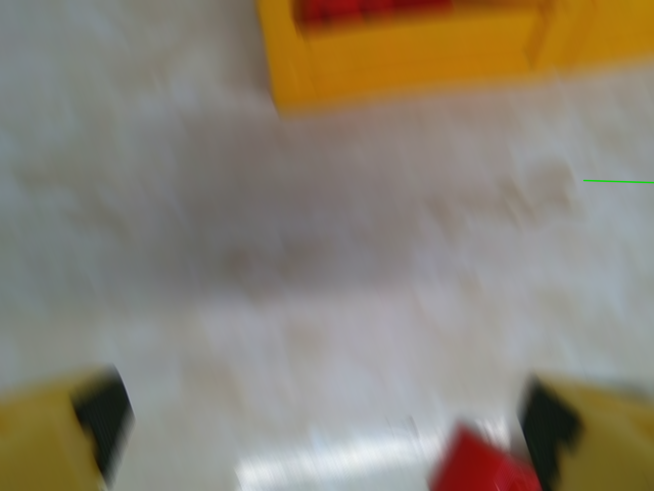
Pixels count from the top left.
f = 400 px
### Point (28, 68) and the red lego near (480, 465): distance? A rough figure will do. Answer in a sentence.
Taking depth into account, point (28, 68) and the red lego near (480, 465) are 26 centimeters apart.

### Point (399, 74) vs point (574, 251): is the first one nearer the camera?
yes

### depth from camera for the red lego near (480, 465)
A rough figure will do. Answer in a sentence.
In camera coordinates, the red lego near (480, 465) has a depth of 17 centimeters.

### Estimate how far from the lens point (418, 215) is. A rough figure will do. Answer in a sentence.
The scene depth at point (418, 215) is 19 centimeters.

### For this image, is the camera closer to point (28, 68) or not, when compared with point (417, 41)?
no

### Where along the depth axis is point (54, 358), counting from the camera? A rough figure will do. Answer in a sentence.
Along the camera's viewing axis, point (54, 358) is 17 centimeters out.

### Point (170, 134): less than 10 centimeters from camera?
no

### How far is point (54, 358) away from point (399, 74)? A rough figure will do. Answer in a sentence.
Measured in 3D, the distance from point (54, 358) to point (399, 74) is 19 centimeters.

